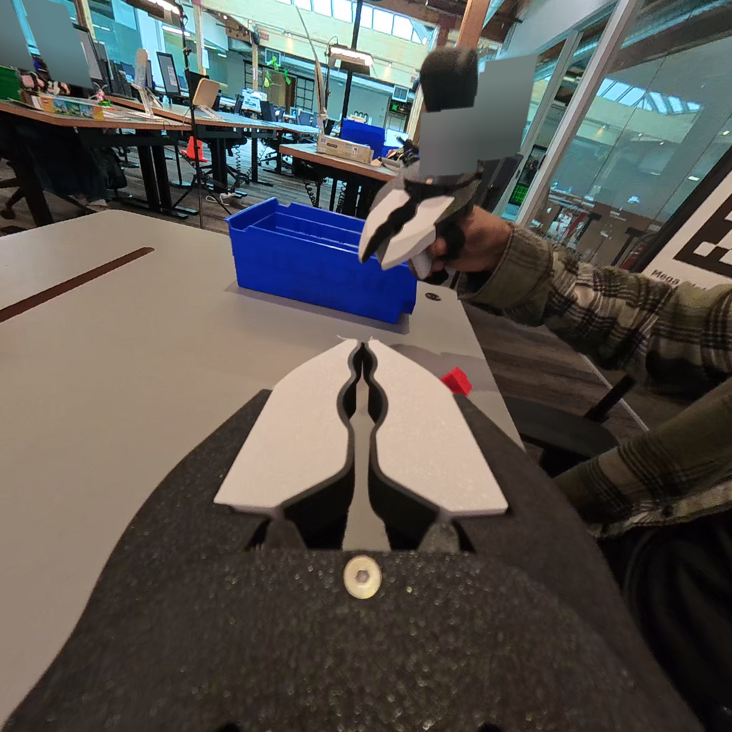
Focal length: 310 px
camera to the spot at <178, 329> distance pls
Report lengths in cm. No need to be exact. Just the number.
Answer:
38
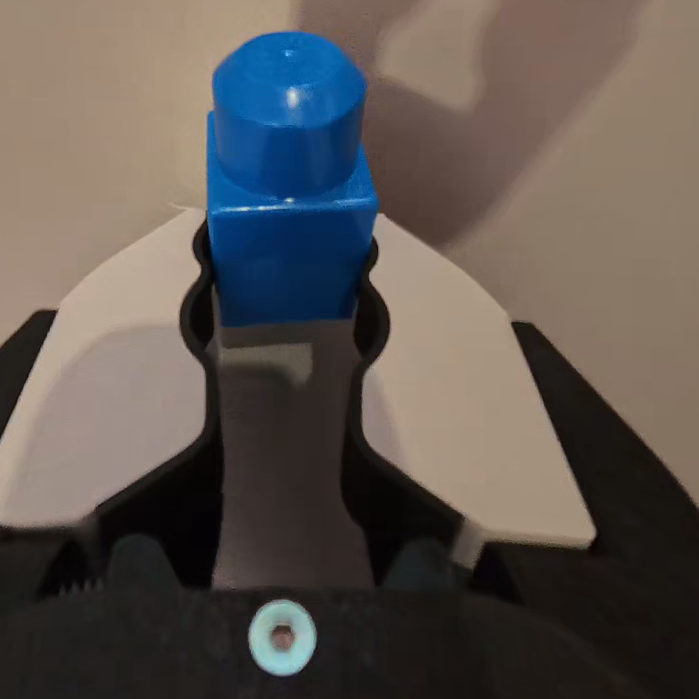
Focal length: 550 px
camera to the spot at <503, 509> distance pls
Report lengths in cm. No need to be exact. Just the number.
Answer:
7
